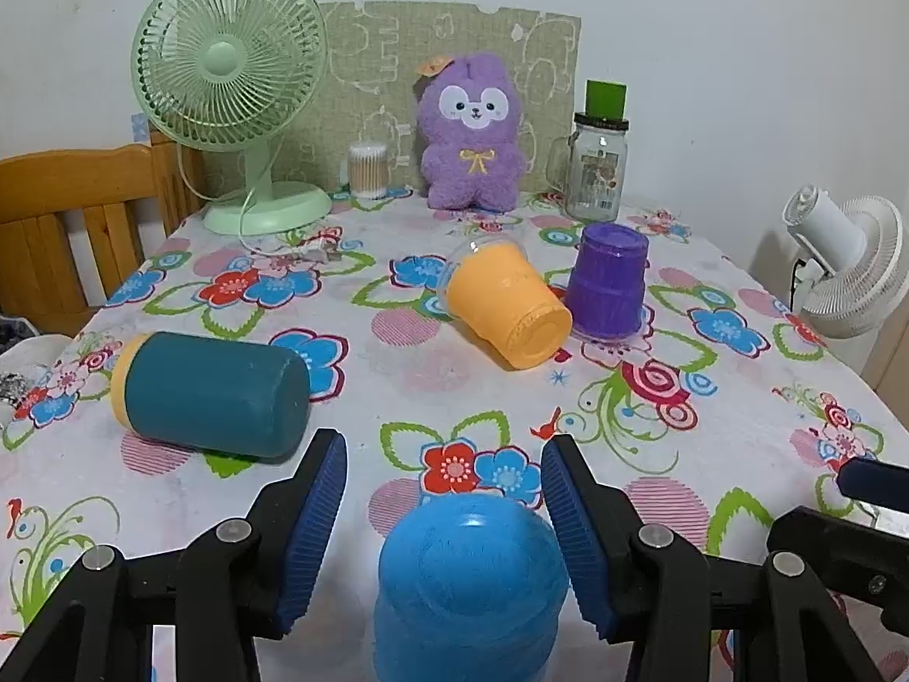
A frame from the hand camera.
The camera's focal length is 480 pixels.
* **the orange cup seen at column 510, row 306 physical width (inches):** 2.4
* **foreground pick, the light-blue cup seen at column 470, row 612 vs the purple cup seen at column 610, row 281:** light-blue cup
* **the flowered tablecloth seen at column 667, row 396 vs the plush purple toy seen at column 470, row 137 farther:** plush purple toy
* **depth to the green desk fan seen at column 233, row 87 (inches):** 16.2
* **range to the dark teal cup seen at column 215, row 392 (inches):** 8.8
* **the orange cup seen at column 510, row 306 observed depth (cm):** 30.8
